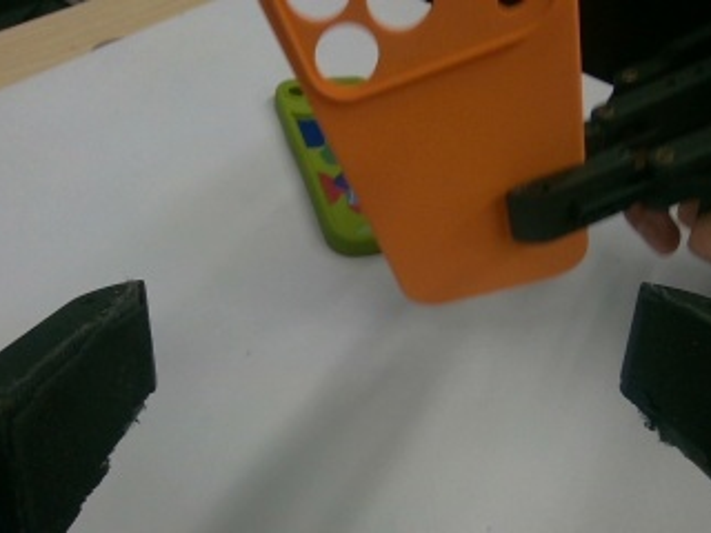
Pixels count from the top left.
Estimate depth: the point at 652,94.
17.0 centimeters
What depth does the camera see the point at 107,43 at?
37.9 centimeters
Is the point at 647,356 farther from the camera than the point at 301,496, or is it the other way around?
the point at 301,496
